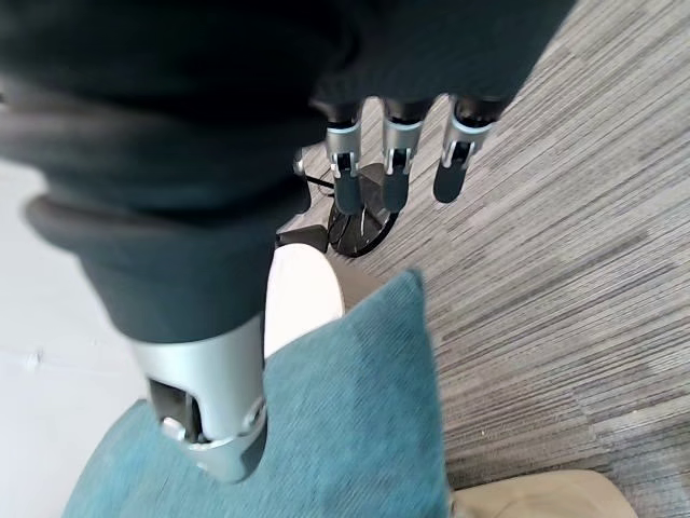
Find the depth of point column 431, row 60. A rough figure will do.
I'd say 3 inches.

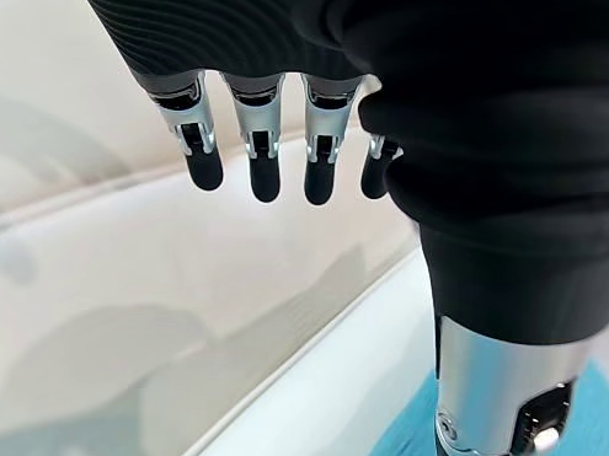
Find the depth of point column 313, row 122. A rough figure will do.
I'd say 6 inches.

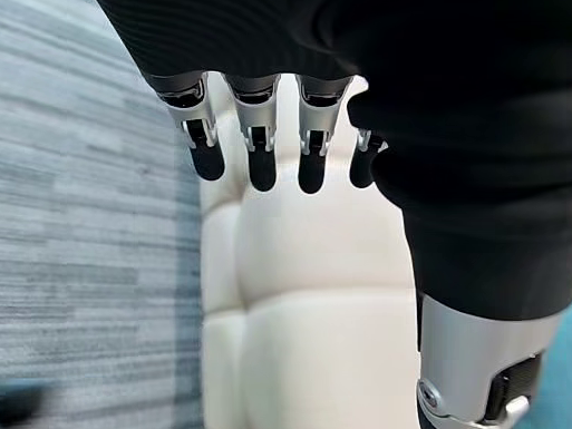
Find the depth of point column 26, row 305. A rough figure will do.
I'd say 21 inches.

